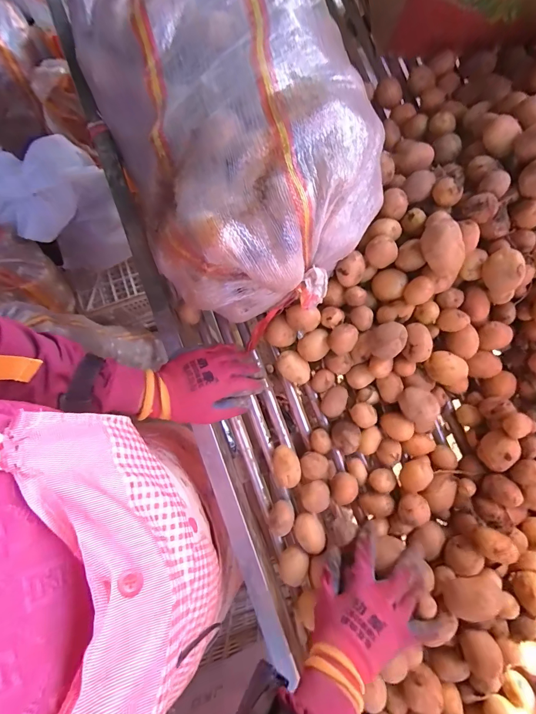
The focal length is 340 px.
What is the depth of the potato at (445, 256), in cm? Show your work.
Opposite edges: (431, 214), (454, 282)
Real span ≈ 9.0 cm
Apparent span = √((454 - 431)² + (282 - 214)²) = 72 px
Depth = focal length × real span / apparent span = 340 × 9.0 / 72 = 42.5 cm
